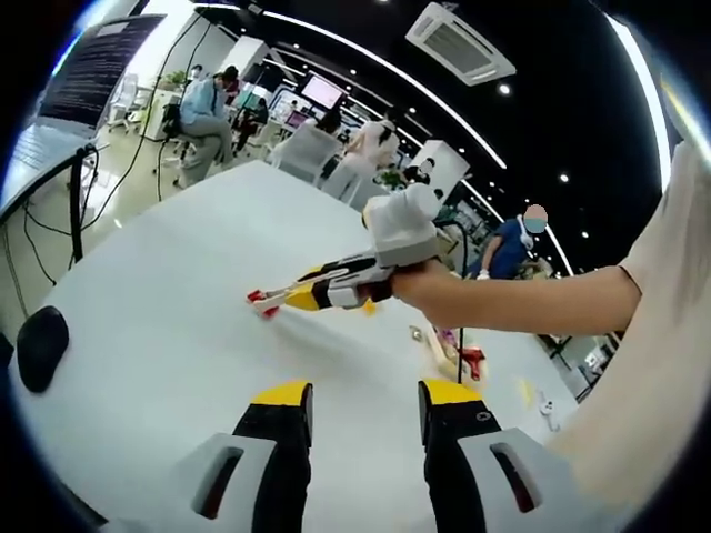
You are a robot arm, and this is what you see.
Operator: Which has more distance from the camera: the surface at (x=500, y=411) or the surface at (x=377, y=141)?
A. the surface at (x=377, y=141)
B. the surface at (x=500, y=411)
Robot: A
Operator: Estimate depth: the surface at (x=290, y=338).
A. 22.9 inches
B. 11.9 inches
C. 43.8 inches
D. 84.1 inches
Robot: B
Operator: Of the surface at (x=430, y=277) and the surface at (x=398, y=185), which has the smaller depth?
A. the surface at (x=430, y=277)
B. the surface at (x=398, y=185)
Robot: A
